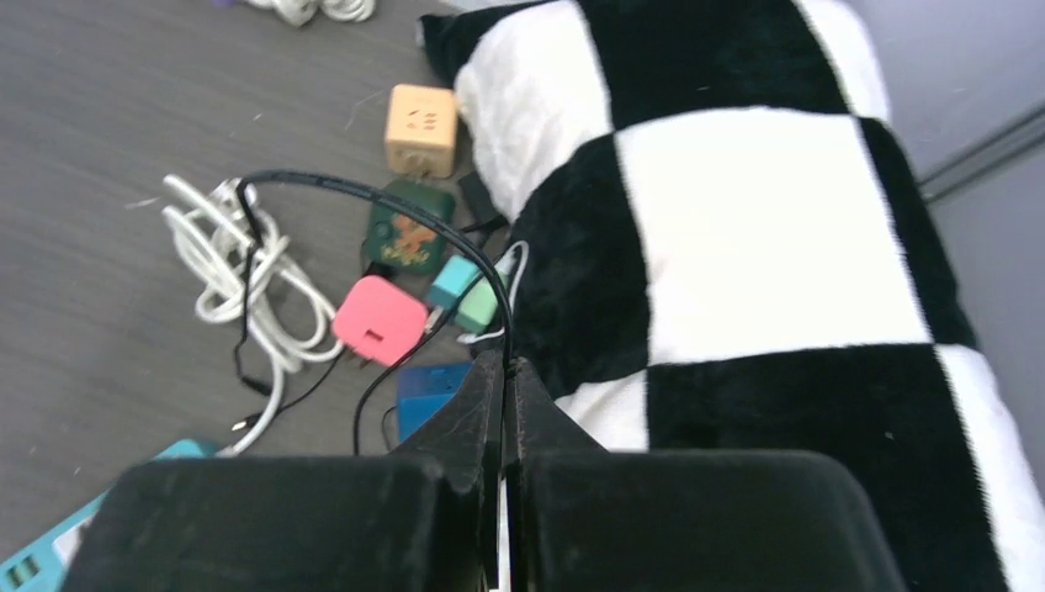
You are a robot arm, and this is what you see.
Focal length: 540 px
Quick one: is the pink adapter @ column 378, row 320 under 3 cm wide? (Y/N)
N
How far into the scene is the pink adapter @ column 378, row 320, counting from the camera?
The depth of the pink adapter @ column 378, row 320 is 41.3 cm.
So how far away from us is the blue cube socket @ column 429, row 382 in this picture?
The distance from the camera to the blue cube socket @ column 429, row 382 comes out to 37.4 cm.
